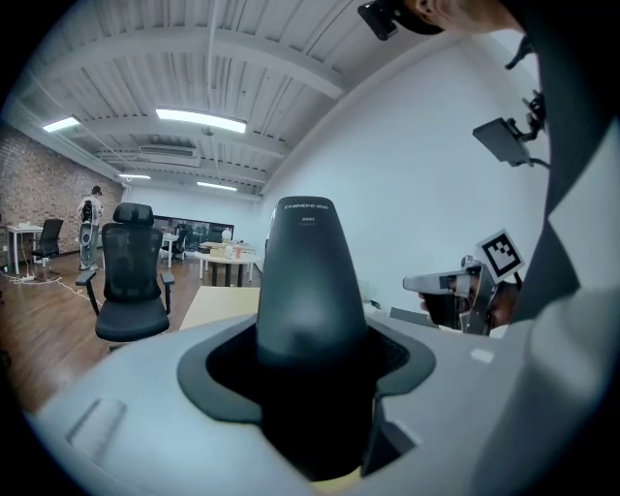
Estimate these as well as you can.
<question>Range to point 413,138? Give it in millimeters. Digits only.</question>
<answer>668</answer>
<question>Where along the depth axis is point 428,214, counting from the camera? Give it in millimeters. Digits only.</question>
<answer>619</answer>
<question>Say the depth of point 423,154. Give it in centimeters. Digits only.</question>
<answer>62.3</answer>
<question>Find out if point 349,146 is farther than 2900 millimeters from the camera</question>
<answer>No</answer>
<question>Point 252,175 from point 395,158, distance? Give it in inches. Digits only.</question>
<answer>162.3</answer>
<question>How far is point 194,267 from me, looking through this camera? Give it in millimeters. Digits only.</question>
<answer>3185</answer>
